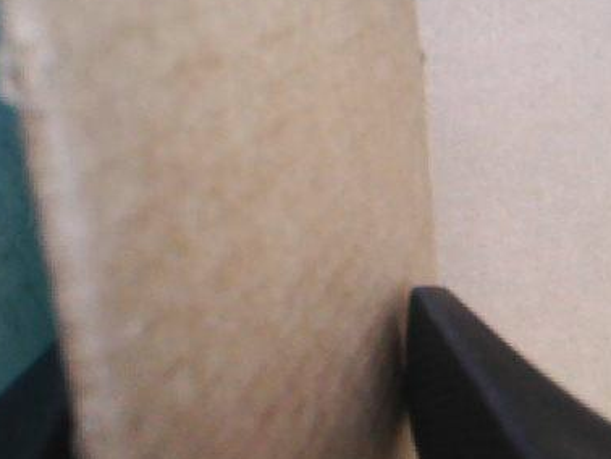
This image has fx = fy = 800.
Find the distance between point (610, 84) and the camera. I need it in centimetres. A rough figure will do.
Depth: 15 centimetres.
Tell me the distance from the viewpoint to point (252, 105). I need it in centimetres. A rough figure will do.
Looks like 8 centimetres.
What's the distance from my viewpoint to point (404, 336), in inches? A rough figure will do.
Roughly 5 inches from the viewpoint.
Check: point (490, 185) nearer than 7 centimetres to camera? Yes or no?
no
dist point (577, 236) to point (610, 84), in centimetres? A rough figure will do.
That's roughly 3 centimetres.
